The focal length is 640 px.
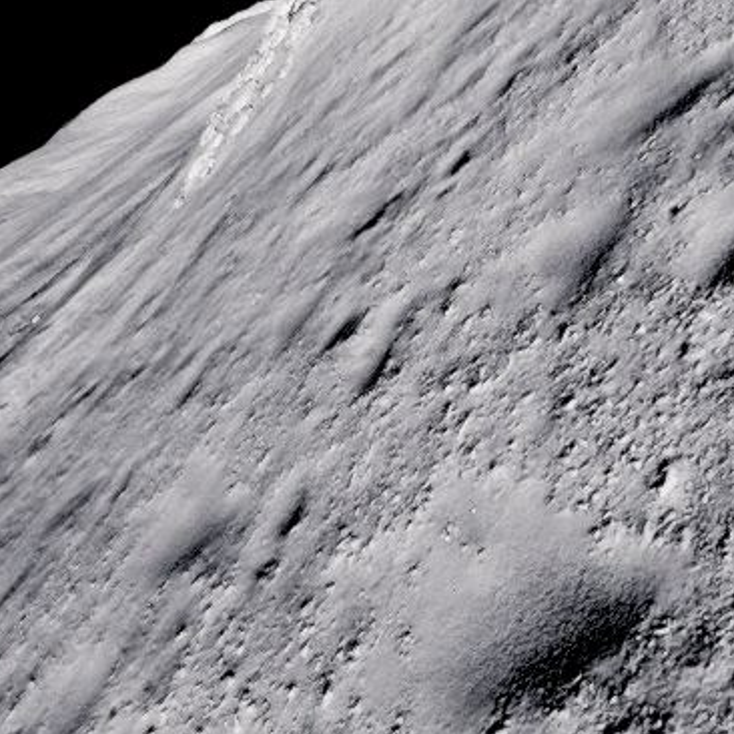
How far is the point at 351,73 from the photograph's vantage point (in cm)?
1299

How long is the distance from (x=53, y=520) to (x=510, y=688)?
335 inches

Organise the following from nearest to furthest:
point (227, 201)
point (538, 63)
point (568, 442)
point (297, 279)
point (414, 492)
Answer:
1. point (568, 442)
2. point (414, 492)
3. point (538, 63)
4. point (297, 279)
5. point (227, 201)

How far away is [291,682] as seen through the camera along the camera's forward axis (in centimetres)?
454

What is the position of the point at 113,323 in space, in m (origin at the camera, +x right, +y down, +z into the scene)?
(-5.89, -1.16, 15.85)

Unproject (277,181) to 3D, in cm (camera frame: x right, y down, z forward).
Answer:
(-173, -371, 1243)

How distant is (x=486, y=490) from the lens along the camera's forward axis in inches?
163

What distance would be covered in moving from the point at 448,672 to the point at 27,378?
19.8m

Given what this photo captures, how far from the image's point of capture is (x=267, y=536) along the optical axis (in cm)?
572

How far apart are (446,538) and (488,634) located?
661 millimetres

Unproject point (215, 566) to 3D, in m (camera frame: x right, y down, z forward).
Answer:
(-1.26, 1.64, 6.07)

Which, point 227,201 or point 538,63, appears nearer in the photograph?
point 538,63

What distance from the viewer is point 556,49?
693cm

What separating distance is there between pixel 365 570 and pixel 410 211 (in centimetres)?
421

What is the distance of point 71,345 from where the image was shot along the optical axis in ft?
60.3

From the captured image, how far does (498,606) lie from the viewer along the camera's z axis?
363 centimetres

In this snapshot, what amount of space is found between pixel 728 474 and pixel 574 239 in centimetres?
234

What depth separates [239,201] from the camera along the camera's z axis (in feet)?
45.0

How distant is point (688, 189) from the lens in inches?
164

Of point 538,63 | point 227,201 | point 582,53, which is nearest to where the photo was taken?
point 582,53

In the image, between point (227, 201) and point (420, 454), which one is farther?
point (227, 201)

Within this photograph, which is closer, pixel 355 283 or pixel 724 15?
pixel 724 15

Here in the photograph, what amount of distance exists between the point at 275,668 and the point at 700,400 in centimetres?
325
